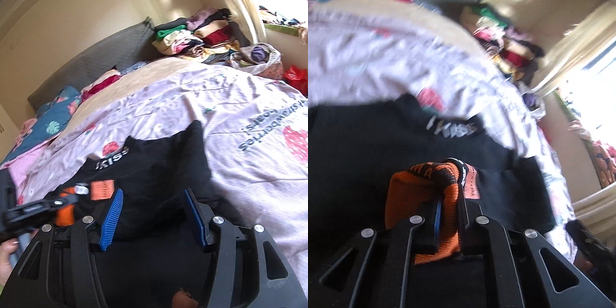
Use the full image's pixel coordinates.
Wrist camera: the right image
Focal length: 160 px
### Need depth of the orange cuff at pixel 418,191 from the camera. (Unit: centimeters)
11.7 cm

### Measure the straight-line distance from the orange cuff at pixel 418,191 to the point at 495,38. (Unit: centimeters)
162.2 cm

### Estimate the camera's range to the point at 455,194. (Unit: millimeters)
104 mm

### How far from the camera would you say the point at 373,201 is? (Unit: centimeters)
11.4 cm

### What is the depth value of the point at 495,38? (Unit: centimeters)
119.0 cm

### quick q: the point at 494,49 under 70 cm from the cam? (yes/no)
no

